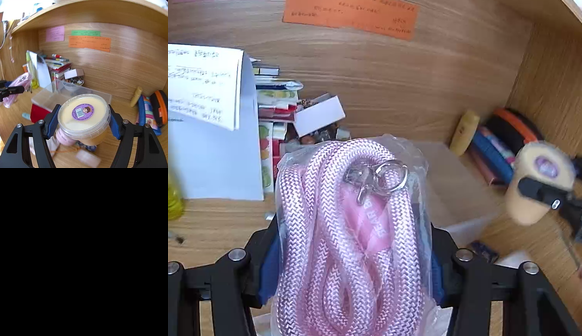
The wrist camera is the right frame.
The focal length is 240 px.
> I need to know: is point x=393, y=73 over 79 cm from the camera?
no
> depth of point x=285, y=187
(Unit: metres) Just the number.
0.104
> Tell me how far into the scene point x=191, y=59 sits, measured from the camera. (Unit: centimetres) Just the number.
13.2
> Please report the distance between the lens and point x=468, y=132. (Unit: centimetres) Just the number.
47.2
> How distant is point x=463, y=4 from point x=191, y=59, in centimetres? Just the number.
42.5
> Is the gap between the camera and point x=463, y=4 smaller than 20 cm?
no
